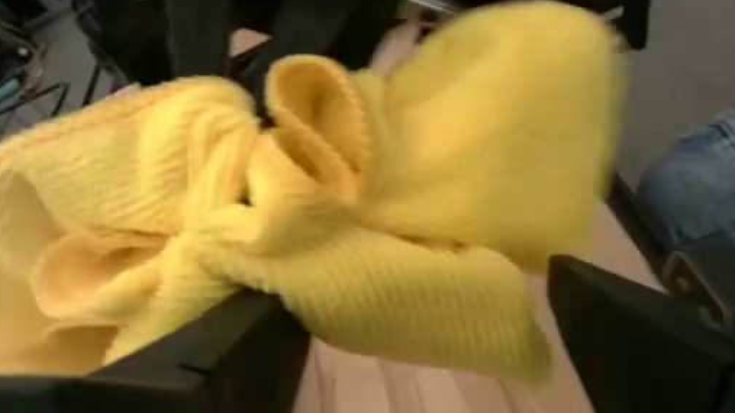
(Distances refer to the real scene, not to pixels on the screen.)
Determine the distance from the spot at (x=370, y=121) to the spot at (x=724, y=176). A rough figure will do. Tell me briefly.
53cm or so.
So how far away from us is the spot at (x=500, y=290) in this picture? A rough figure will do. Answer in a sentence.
The camera is 10cm from the spot at (x=500, y=290).
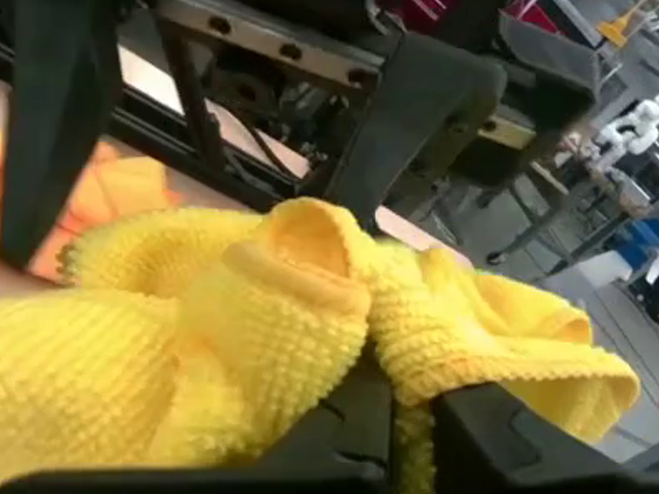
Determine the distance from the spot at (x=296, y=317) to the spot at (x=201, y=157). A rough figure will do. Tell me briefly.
48cm or so.
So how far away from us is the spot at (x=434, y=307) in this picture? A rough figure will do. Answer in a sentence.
The camera is 9cm from the spot at (x=434, y=307).
